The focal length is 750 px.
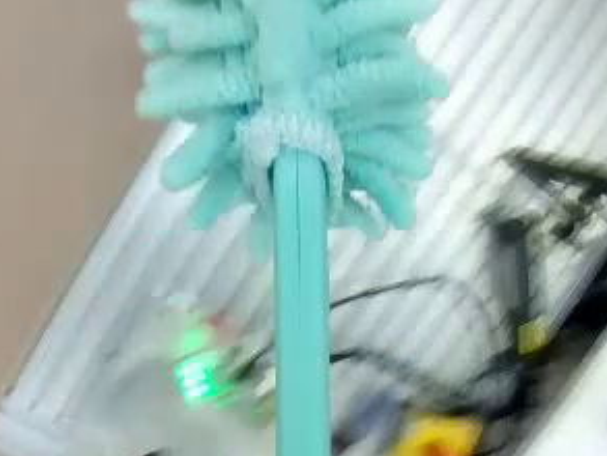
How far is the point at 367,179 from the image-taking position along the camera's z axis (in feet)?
0.485

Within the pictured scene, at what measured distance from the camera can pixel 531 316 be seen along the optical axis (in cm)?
80.4

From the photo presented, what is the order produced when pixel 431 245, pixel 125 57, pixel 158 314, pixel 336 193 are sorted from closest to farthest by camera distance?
pixel 336 193 → pixel 125 57 → pixel 158 314 → pixel 431 245

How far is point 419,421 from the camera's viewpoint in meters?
0.789

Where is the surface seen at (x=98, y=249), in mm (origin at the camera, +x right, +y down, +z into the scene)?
(-201, 18, 723)

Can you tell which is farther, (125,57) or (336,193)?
(125,57)

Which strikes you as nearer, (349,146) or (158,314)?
(349,146)

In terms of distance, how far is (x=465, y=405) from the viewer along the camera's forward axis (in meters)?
0.836

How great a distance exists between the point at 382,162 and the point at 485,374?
745mm

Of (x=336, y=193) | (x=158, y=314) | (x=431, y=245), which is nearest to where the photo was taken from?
(x=336, y=193)

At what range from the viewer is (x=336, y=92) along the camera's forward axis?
13.4 cm

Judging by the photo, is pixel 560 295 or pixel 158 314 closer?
pixel 158 314

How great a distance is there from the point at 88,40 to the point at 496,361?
22.40 inches

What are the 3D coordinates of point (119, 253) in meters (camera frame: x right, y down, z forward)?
(-0.182, 0.023, 0.729)

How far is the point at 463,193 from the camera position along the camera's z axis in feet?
2.607

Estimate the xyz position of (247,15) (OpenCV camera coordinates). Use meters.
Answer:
(-0.010, -0.039, 0.135)

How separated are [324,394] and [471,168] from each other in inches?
27.28

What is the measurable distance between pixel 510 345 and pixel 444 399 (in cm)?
9.9

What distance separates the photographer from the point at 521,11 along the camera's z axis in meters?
0.765

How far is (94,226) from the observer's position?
1.900ft

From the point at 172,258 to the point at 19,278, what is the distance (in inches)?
7.66

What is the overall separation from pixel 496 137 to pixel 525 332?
0.718 feet

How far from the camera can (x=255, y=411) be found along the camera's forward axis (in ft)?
2.389
